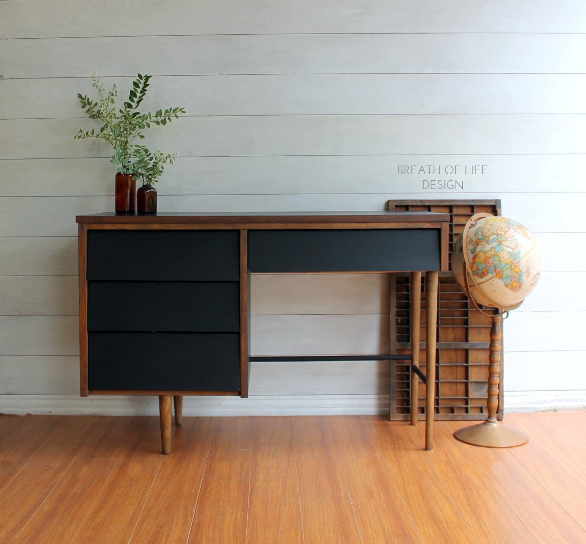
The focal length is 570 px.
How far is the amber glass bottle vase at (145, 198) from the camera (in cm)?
231.6
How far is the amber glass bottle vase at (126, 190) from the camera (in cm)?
231.6
